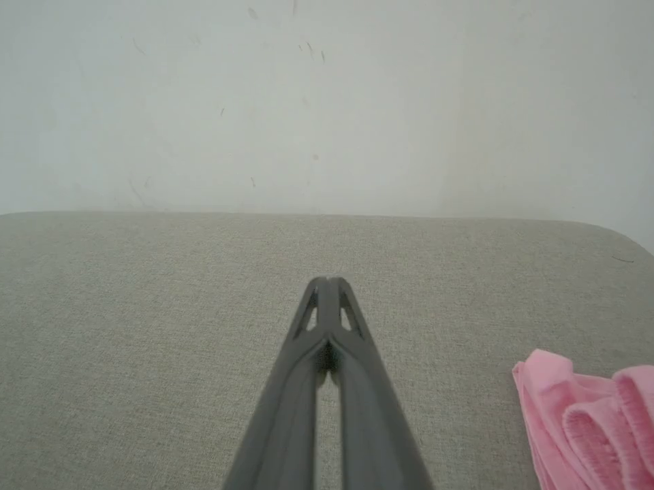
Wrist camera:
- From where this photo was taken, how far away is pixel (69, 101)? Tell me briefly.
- Looks like 24.7 inches.
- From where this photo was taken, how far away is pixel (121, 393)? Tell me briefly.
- Looks like 9.4 inches.
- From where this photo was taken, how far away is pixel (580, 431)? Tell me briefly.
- Looks like 7.0 inches.
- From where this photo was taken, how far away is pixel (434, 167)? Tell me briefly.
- Looks like 22.1 inches.
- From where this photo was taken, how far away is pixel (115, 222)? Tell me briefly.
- Looks like 19.8 inches.
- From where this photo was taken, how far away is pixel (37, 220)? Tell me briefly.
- Looks like 21.8 inches.
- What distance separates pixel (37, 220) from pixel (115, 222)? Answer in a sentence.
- I get 6.8 inches.
